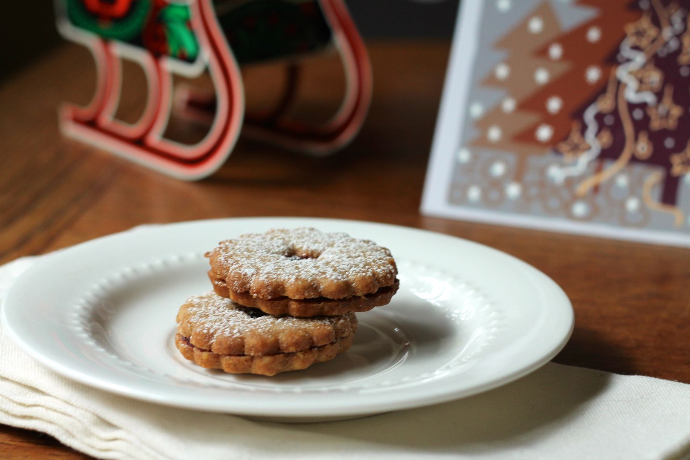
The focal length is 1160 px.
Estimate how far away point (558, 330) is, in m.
0.38
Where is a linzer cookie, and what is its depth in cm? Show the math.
Position in the image: (303, 272)
Opposite edges: (212, 267), (395, 278)
Size in pixels = sqrt((395 - 212)^2 + (278 - 267)^2) = 183 px
Real size: about 6.2 cm
Depth = focal length * real size / size in pixels = 1160 * 6.2 / 183 = 39.3 cm
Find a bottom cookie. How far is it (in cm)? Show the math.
Position in the image: (263, 360)
Opposite edges: (184, 356), (351, 344)
Size in pixels = sqrt((351 - 184)^2 + (356 - 344)^2) = 167 px
Real size: about 5.5 cm
Depth = focal length * real size / size in pixels = 1160 * 5.5 / 167 = 38.2 cm
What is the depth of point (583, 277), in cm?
54.0
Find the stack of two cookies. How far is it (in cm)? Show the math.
Position in the image: (283, 300)
Opposite edges: (176, 340), (393, 261)
Size in pixels = sqrt((393 - 176)^2 + (340 - 261)^2) = 231 px
Real size: about 7.7 cm
Depth = focal length * real size / size in pixels = 1160 * 7.7 / 231 = 38.7 cm
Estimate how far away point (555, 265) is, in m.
0.56
